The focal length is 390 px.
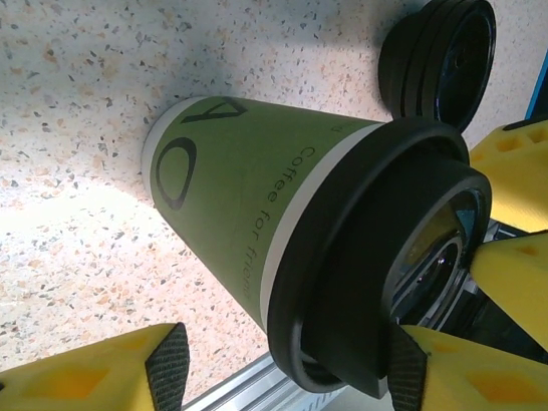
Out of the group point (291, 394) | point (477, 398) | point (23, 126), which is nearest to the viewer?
point (477, 398)

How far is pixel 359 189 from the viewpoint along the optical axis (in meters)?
0.087

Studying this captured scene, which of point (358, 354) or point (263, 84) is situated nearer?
point (358, 354)

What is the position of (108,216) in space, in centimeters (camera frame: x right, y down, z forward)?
(-7.1, 0.4, 16.9)

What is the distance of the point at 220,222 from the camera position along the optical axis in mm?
115

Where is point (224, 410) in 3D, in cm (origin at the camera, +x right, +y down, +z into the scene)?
(-3.6, 15.0, 28.7)

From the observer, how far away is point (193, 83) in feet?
0.568

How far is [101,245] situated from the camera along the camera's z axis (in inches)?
6.75

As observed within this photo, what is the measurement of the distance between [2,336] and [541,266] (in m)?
0.195

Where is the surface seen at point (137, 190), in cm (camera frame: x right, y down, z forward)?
(-6.1, -0.6, 17.4)

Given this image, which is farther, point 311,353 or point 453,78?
point 453,78

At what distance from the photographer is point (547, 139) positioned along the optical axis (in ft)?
0.515

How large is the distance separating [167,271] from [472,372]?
0.162m

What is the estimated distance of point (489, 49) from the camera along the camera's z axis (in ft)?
0.884

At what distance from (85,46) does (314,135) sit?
93 mm

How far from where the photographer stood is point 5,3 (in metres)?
0.119

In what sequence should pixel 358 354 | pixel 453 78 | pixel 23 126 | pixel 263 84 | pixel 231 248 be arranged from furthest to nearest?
1. pixel 453 78
2. pixel 263 84
3. pixel 23 126
4. pixel 231 248
5. pixel 358 354

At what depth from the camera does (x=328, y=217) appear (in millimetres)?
87

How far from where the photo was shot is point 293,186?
0.317ft

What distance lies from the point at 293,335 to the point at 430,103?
0.642ft

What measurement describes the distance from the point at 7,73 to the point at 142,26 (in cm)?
5.0

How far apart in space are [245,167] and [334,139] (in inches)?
1.08

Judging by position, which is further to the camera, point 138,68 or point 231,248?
point 138,68
